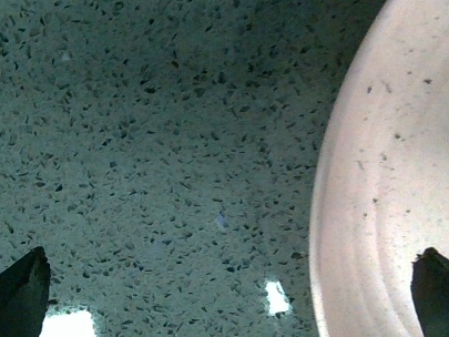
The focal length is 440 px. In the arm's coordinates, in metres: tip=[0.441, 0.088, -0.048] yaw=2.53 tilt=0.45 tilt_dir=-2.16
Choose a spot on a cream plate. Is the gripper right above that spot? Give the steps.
Cream plate: pixel (431, 160)
Going straight down, the gripper lands at: (216, 227)
Offset right in the picture ≈ 0.069 m
Offset up in the picture ≈ 0.024 m
Picture right, in the arm's axes = (cos(yaw), sin(yaw)) = (cos(2.53), sin(2.53)) = (-0.819, 0.574)
Picture up, in the arm's axes = (-sin(yaw), cos(yaw)) = (-0.574, -0.819)
Move = offset right · picture right + offset up · picture up = 0.069 · (-0.819, 0.574) + 0.024 · (-0.574, -0.819) = (-0.070, 0.020) m
Target = tip + move = (0.441, 0.088) + (-0.070, 0.020) = (0.371, 0.108) m
Length of the move = √((-0.070)² + 0.020²) = 0.073 m
Lined up (within 0.02 m)? 0.073 ≥ 0.02, so no
